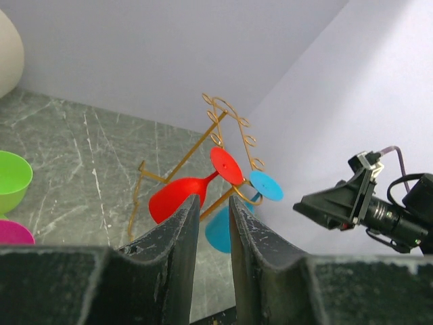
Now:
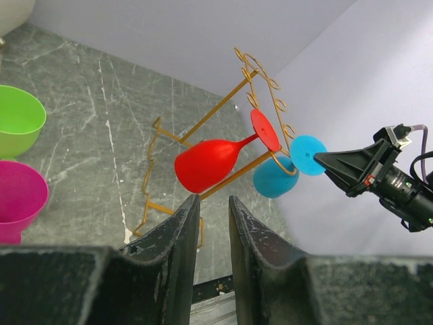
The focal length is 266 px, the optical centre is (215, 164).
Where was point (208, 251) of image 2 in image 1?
[199, 287]
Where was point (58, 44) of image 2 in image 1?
[45, 103]
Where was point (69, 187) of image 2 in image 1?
[57, 237]
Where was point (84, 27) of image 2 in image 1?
[69, 85]
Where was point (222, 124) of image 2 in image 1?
[207, 160]
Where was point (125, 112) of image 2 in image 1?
[111, 159]
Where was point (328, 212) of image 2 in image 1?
[317, 236]
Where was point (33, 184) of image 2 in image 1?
[20, 239]
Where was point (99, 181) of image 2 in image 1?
[87, 229]
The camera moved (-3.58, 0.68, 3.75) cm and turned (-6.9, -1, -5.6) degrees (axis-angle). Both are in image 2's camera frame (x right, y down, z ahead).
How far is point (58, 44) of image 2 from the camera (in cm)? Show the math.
Same point in image 1: (45, 103)
Lens distortion: small
Without the rotation = (45, 103) rotated by (6.9, 1, 5.6) degrees = (53, 52)
Parallax in y = 52 − 44 = 8 px, too small to triangulate
Depth ≈ 70.1 cm
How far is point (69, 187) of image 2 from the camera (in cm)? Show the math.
Same point in image 1: (57, 237)
Lens distortion: small
Without the rotation = (57, 237) rotated by (6.9, 1, 5.6) degrees = (62, 188)
Parallax in x = 62 − 69 = -7 px, too small to triangulate
Depth ≈ 52.0 cm
